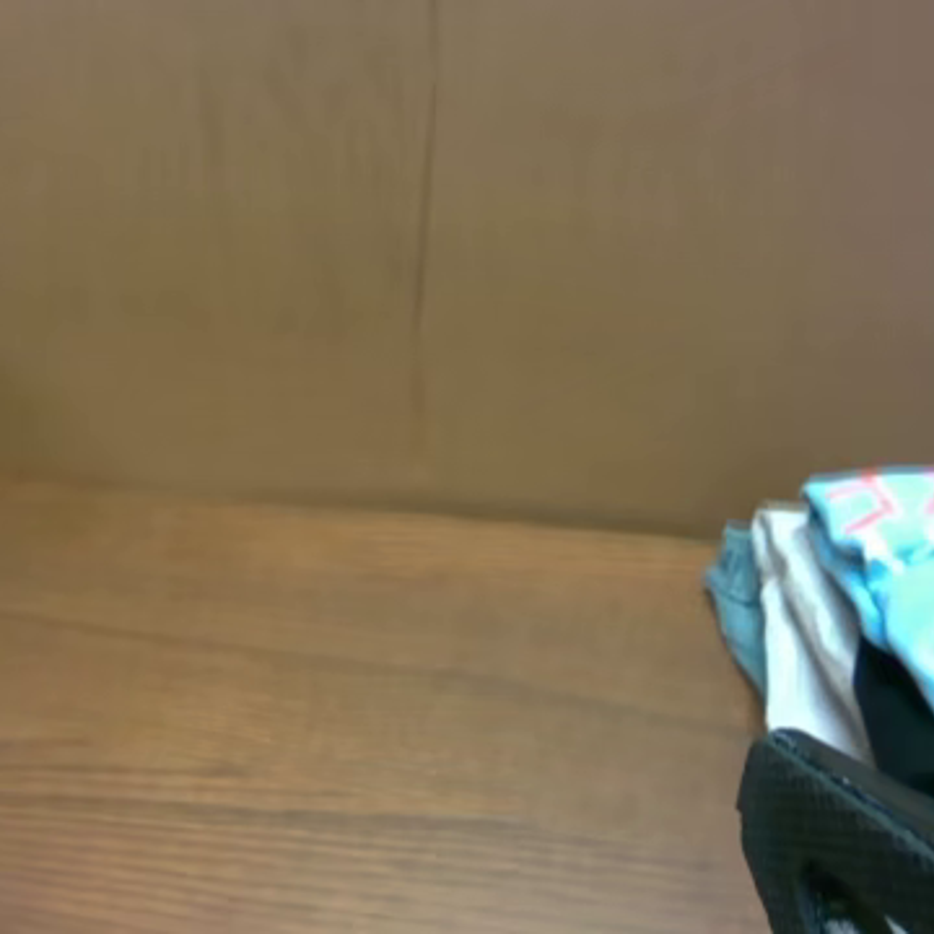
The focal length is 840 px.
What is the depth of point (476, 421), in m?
0.620
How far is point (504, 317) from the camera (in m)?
0.562
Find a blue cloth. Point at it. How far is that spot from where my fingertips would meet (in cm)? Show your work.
Where the fingertips would meet: pixel (343, 772), depth ≈ 9.5 cm
Blue cloth: pixel (730, 579), depth ≈ 54.8 cm
Ahead = object depth − fingertip depth = 54.8 − 9.5 = 45.3 cm
Right of the fingertips ≈ 25.2 cm
Down from the fingertips ≈ 4.1 cm
Straight-line distance = √(ahead² + right² + down²) = √(45.3² + 25.2² + 4.1²) = 52.0 cm
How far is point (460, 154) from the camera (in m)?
0.498
